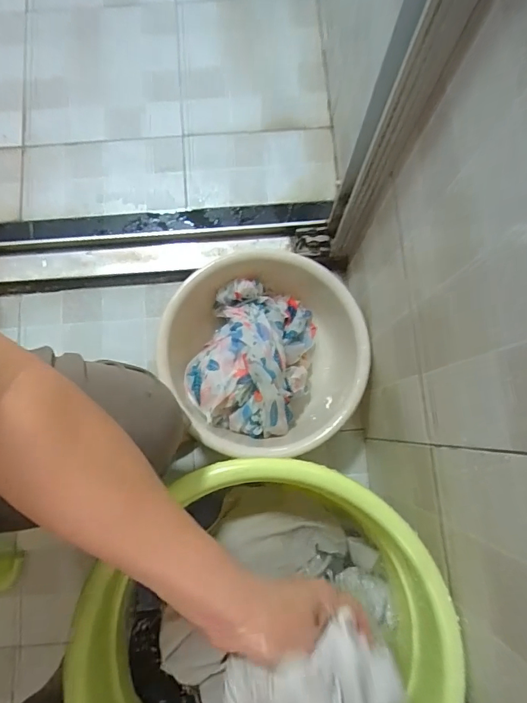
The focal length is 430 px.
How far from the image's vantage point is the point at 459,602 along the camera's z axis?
0.414m

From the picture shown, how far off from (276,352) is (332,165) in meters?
0.415

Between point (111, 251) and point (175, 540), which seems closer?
point (175, 540)

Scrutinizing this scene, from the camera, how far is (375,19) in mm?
840

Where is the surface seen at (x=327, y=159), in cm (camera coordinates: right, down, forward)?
(12.3, -37.0, 82.4)

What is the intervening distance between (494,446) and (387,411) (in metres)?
0.285

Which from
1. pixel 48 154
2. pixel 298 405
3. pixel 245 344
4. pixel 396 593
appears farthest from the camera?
pixel 48 154

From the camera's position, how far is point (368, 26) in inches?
33.66

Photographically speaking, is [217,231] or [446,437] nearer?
[446,437]

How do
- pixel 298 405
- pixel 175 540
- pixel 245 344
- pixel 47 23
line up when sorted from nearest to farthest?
pixel 175 540, pixel 245 344, pixel 298 405, pixel 47 23

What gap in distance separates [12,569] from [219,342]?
1.597 ft

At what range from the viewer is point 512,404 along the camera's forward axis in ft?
1.001

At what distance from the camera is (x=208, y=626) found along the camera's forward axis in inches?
11.54

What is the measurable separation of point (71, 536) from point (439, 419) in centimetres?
33.6

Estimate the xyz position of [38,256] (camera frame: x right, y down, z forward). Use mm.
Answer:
(-394, -167, 751)

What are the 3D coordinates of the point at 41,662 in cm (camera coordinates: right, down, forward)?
(-35.2, 49.4, 67.9)

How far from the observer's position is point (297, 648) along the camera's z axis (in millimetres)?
282

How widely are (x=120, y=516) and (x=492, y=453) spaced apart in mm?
279

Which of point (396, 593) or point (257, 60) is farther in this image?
point (257, 60)

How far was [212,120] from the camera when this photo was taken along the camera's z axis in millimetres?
816

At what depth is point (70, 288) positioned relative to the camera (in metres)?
0.774

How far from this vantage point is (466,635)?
0.401 m

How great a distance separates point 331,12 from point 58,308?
0.774 meters
